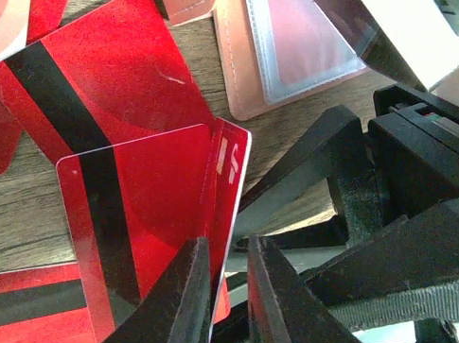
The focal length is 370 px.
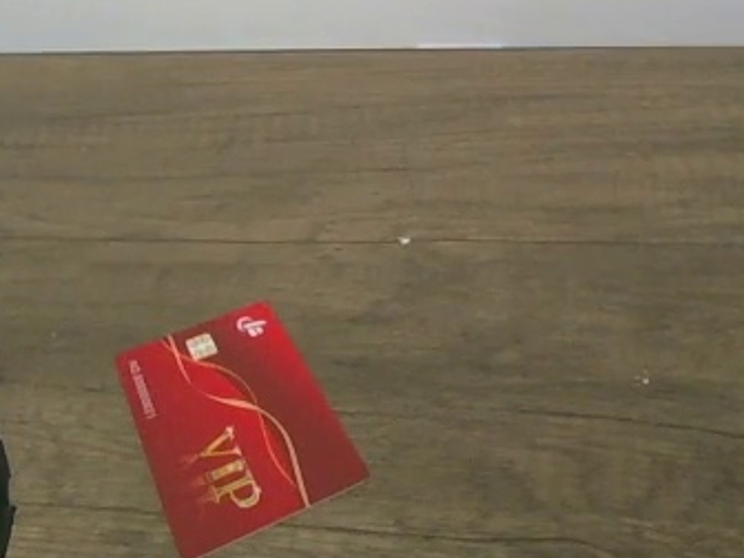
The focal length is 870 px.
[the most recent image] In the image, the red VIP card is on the left.
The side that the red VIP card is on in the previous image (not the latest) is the left.
